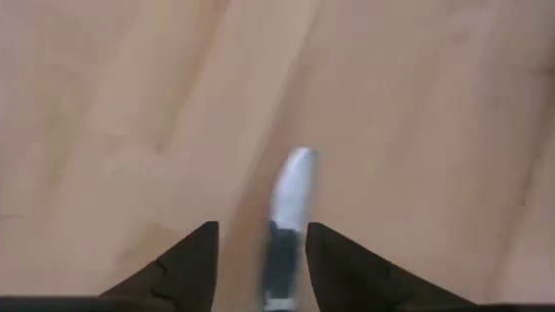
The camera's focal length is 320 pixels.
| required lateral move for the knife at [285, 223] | Right |
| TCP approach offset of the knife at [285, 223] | 2 inches |
